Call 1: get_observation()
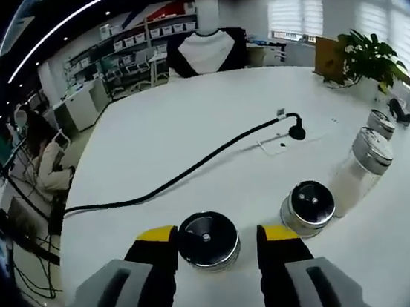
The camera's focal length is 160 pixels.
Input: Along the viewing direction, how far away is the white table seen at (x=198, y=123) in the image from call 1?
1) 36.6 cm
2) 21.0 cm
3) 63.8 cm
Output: 1
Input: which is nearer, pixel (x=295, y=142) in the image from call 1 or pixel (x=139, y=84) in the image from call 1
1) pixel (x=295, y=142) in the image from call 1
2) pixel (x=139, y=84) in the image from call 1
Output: 1
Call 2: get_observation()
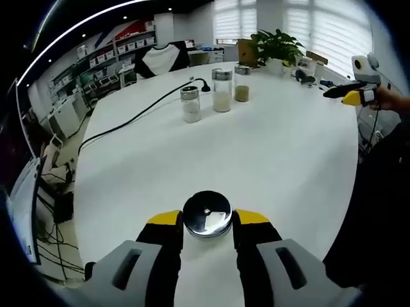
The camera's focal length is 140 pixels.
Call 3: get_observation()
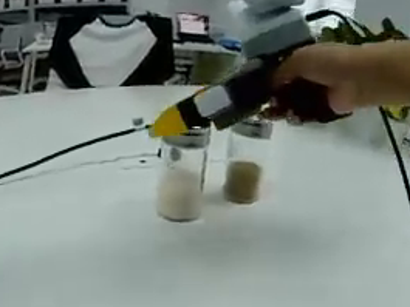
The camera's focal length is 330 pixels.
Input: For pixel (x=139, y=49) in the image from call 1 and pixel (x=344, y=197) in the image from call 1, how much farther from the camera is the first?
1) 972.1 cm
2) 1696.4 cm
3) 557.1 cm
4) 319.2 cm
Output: 4
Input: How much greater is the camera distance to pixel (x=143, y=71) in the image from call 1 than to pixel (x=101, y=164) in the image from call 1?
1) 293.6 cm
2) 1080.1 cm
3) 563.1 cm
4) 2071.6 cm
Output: 1
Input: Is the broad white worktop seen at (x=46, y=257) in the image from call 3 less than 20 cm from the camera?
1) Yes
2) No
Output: 2
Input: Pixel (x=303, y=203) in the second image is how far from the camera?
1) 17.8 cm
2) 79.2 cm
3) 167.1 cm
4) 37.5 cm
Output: 1
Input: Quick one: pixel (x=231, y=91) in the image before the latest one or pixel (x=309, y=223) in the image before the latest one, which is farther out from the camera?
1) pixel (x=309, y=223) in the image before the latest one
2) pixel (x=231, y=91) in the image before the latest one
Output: 2
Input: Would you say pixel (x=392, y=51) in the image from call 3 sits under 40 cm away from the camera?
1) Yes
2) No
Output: 1
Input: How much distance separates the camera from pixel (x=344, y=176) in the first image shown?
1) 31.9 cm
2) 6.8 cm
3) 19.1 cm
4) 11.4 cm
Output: 3
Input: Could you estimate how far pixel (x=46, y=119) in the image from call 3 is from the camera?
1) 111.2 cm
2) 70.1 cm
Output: 2
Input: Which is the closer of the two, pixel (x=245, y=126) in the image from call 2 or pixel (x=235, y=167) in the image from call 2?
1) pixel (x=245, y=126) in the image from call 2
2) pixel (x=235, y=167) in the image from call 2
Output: 2
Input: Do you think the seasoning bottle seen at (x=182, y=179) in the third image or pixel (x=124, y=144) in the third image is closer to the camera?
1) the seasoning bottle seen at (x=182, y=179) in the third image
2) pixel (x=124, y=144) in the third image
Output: 1
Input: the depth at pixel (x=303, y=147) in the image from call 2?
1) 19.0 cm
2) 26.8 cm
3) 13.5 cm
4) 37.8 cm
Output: 2
